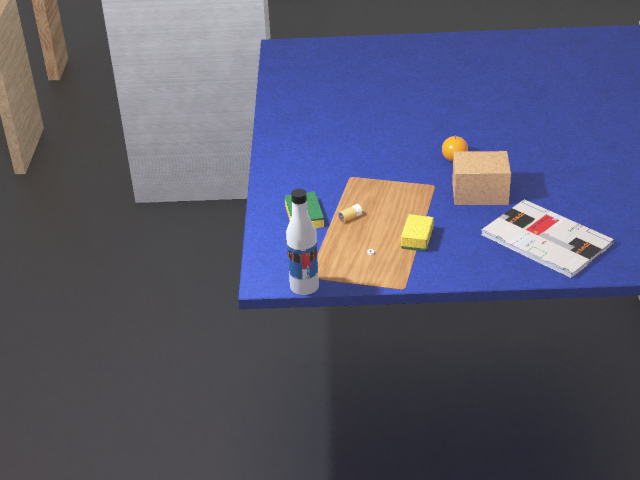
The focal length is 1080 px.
Would the battery at pixel column 350, row 213 be more than 5.1 meters from the camera in this shot?
no
depth of the bottle at pixel column 302, row 247
In m, please. A rough figure will do. Answer in a sentence.
It's roughly 2.1 meters from the lens.
Which object lies further away from the lens, the book at pixel column 547, row 238 or pixel column 83, row 457? Answer in a sentence.
The more distant is pixel column 83, row 457.
Is pixel column 18, row 138 farther from the camera than the box at pixel column 481, row 178, or is it the other way around? Answer in a sentence.
Pixel column 18, row 138 lies farther out.
Is pixel column 223, row 282 nearer than 5.7 meters to the camera or not?
yes
